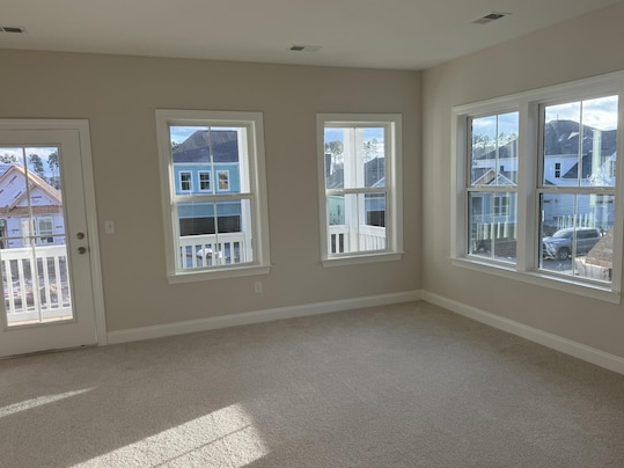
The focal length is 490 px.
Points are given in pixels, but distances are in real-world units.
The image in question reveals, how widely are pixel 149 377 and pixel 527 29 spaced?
393 centimetres

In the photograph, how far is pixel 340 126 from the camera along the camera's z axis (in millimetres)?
5186

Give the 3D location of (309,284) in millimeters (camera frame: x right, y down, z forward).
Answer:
(-22, 526, 5139)

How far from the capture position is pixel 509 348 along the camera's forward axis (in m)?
4.01

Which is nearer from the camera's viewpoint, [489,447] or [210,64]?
[489,447]

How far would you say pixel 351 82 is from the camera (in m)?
5.06

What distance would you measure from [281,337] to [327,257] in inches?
42.3

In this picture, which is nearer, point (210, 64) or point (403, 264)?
point (210, 64)

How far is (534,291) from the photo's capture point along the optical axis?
4.12 m

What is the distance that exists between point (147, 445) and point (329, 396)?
45.3 inches

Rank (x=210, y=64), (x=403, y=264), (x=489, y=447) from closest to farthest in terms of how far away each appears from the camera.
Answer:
1. (x=489, y=447)
2. (x=210, y=64)
3. (x=403, y=264)

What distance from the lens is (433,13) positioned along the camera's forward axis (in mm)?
3363

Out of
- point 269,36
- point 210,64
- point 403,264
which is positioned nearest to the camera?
point 269,36

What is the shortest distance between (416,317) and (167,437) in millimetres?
2835

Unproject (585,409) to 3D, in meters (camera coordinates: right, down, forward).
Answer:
(1.65, 1.06, 2.93)

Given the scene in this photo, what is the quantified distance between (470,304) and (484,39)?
246 cm

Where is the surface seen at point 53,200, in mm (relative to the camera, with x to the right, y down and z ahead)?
(-2187, -280, 4227)

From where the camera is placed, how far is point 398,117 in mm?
5277

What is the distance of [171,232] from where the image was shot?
15.0 feet

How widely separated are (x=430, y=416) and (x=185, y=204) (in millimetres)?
2926

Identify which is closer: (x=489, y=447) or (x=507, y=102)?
(x=489, y=447)

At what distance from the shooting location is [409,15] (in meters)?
3.41

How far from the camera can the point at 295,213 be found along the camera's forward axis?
16.4 ft
